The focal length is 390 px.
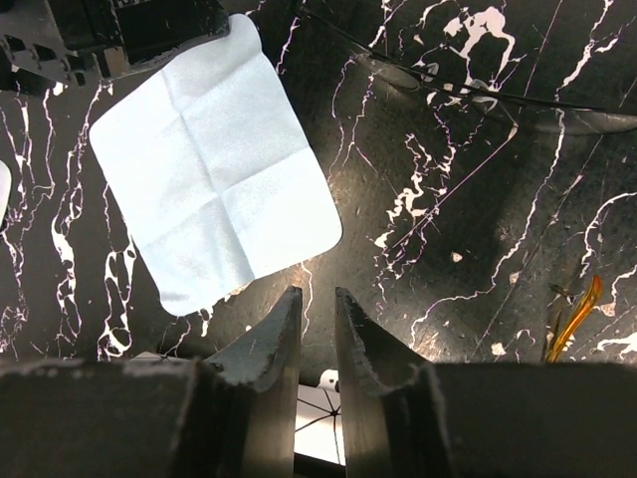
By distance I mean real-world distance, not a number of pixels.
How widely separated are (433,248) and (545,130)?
70 millimetres

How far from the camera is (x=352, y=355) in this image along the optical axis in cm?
8.5

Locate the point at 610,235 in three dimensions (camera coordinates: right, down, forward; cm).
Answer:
(12.2, -0.3, 16.3)

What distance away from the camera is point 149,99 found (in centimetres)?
23.2

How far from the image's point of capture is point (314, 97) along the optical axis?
0.198 metres

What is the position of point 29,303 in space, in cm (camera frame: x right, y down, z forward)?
(-22.9, 4.7, 30.1)

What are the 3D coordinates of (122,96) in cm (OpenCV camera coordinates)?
(-12.3, -9.1, 23.9)

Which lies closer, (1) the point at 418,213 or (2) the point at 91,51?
(2) the point at 91,51

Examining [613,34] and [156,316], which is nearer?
[613,34]

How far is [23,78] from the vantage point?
26.5 centimetres

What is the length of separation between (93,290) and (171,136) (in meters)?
0.129

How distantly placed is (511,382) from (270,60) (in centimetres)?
20.6

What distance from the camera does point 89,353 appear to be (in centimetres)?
28.7

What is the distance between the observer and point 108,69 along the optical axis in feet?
0.420

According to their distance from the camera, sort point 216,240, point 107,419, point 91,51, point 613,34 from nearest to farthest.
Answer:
point 107,419
point 91,51
point 613,34
point 216,240

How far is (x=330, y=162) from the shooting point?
0.657 ft

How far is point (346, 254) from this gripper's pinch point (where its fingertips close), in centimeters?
5.9

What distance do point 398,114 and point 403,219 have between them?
5.0cm

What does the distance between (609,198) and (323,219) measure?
12.8 cm

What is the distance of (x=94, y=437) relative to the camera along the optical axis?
30mm

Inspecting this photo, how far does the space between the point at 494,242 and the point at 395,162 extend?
0.059m

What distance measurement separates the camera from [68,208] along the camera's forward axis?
0.886 feet

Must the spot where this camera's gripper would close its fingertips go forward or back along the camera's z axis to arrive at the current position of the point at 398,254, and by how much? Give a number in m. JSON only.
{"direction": "forward", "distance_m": 0.046}

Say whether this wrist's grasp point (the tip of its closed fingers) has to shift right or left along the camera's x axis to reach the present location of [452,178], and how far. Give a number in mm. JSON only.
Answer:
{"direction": "right", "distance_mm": 62}

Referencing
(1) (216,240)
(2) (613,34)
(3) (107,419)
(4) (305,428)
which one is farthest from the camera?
(1) (216,240)

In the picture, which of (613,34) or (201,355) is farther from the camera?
(201,355)

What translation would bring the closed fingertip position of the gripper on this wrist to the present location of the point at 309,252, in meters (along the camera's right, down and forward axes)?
(-0.006, -0.014, 0.063)
